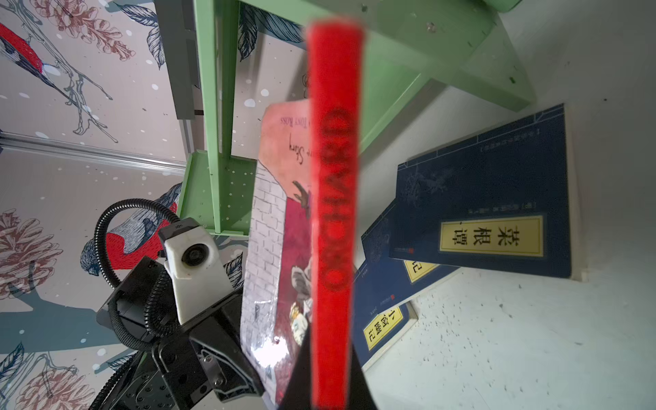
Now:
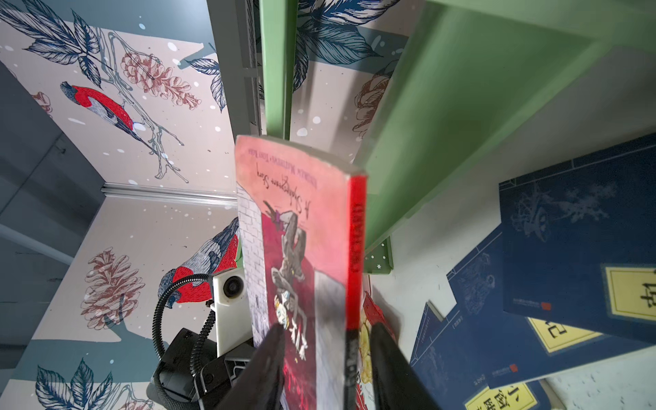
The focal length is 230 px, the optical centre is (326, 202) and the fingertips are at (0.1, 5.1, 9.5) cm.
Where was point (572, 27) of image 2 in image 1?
[404, 61]
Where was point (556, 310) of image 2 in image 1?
[415, 252]
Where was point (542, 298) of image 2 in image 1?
[409, 246]
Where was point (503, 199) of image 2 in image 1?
[399, 177]
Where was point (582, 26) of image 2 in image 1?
[411, 62]
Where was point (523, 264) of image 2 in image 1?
[403, 224]
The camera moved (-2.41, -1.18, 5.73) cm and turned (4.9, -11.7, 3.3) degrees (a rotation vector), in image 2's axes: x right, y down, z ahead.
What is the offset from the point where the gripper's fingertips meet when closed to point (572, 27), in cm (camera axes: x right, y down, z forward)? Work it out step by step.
In image 1: (404, 61)
Lens distortion: small
Corrected for the turn = (404, 61) rotated by (-4.9, 11.7, -3.3) degrees = (447, 70)
Disparity in x = 447 - 572 = -125 px
Pixels from centre = 447 - 326 = 121 px
Depth = (focal length * move right - pixels from centre * move ahead) / disparity = (230 * (-2.41) - 121 * 5.73) / (-125) = (-554.3 - 693.33) / (-125) = -1247.63 / (-125) = 10.0 cm
Right of the camera: about 10.8 cm
Down from the camera: about -7.1 cm
Offset = (right, down, depth) - fingertips = (10.8, -7.1, 10.0) - (0.1, 5.1, 9.5) = (10.7, -12.2, 0.5) cm
Would the fingertips close on that exact spot? no
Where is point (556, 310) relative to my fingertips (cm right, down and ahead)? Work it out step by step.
In image 1: (415, 252)
Lens distortion: small
Corrected for the turn = (415, 252) rotated by (-4.9, 11.7, -3.3) degrees = (481, 273)
Disparity in x = 481 - 556 = -75 px
Pixels from centre = 481 - 326 = 155 px
Depth = (focal length * move right - pixels from centre * move ahead) / disparity = (230 * (-2.41) - 155 * 5.73) / (-75) = (-554.3 - 888.15) / (-75) = -1442.45 / (-75) = 19.2 cm
Right of the camera: about 19.2 cm
Down from the camera: about 8.5 cm
Offset = (right, down, depth) - fingertips = (19.2, 8.5, 19.2) - (0.1, 5.1, 9.5) = (19.1, 3.4, 9.7) cm
Would the fingertips close on that exact spot? no
